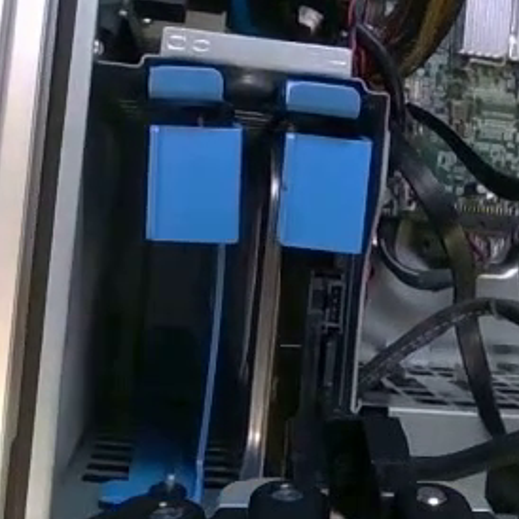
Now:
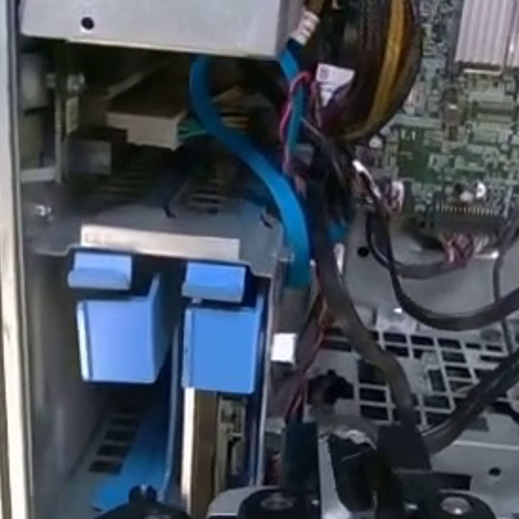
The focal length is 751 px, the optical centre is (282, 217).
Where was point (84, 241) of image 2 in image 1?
[164, 50]
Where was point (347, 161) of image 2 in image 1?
[397, 85]
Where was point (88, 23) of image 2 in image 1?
out of view
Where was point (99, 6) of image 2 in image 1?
out of view
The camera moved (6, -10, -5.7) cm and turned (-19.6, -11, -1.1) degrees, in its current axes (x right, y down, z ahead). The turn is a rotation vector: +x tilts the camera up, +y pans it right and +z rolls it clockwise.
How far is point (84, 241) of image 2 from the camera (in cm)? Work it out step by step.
Same point in image 1: (164, 50)
Lens distortion: small
Corrected for the turn = (164, 50) rotated by (19.6, 11, 1.1) degrees = (310, -252)
Shift in y = -252 - 241 = -493 px
Pixels from centre = -252 - 217 = -469 px
Depth = (focal length * move down - pixels from centre * move ahead) / shift = (751 * (-10) - (-469) * (-5.7)) / (-493) = (-7510 - 2673.3) / (-493) = -10183.3 / (-493) = 20.7 cm
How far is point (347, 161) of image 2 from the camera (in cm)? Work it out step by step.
Same point in image 1: (397, 85)
Lens distortion: small
Corrected for the turn = (397, 85) rotated by (19.6, 11, 1.1) degrees = (585, -222)
Shift in y = -222 - 161 = -383 px
Pixels from centre = -222 - 217 = -439 px
Depth = (focal length * move down - pixels from centre * move ahead) / shift = (751 * (-10) - (-439) * (-5.7)) / (-383) = (-7510 - 2502.3) / (-383) = -10012.3 / (-383) = 26.1 cm
